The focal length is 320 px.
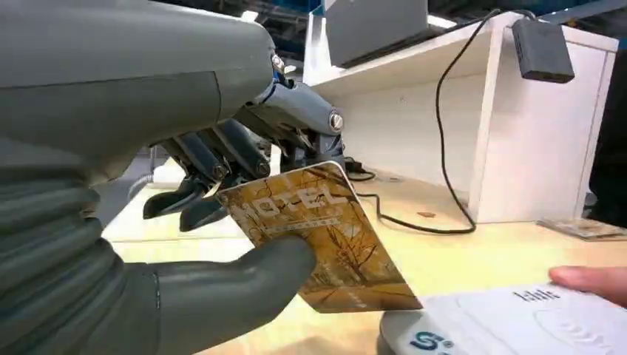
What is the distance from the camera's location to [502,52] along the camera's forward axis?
1.257 ft

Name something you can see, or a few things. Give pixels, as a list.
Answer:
- hotel key card (326,236)

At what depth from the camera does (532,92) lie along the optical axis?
407 mm
